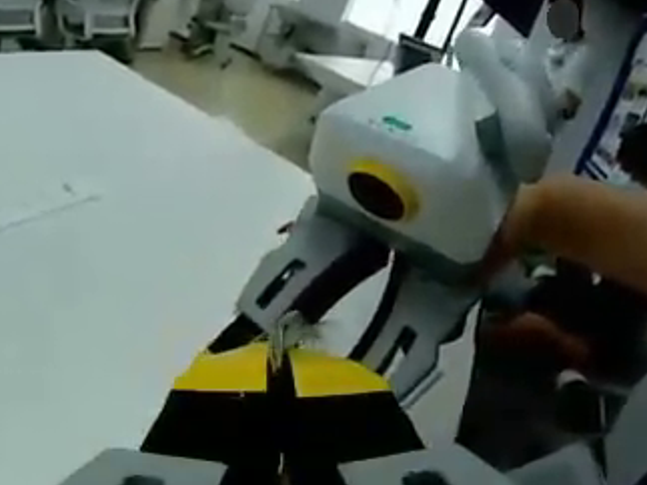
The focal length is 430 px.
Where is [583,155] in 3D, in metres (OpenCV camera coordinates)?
(2.758, -0.744, 3.800)

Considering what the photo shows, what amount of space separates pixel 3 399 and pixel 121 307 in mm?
176

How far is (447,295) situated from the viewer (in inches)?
6.56

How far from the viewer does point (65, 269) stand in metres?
0.42

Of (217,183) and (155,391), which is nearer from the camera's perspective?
(155,391)

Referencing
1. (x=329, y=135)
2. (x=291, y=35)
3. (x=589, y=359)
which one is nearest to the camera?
(x=329, y=135)

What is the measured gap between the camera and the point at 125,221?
53.6 centimetres

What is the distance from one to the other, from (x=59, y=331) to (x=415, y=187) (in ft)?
1.25

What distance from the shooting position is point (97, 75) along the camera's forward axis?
34.94 inches

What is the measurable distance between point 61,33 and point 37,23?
0.36 m

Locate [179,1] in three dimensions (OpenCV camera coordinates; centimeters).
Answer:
(-148.7, -246.3, 370.0)

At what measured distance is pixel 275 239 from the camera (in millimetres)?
657

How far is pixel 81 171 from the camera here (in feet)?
1.88

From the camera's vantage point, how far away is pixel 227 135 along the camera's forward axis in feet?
2.98

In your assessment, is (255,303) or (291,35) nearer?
(255,303)

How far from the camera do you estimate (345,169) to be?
142mm

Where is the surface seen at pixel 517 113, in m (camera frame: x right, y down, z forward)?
(0.063, -0.038, 0.122)

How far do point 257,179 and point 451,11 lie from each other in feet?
14.49

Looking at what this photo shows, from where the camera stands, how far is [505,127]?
126mm

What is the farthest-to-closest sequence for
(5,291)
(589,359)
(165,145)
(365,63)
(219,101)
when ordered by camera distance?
(219,101)
(365,63)
(589,359)
(165,145)
(5,291)

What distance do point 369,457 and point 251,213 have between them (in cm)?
63.9

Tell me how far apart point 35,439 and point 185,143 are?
645 mm

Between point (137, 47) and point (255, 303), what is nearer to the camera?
point (255, 303)
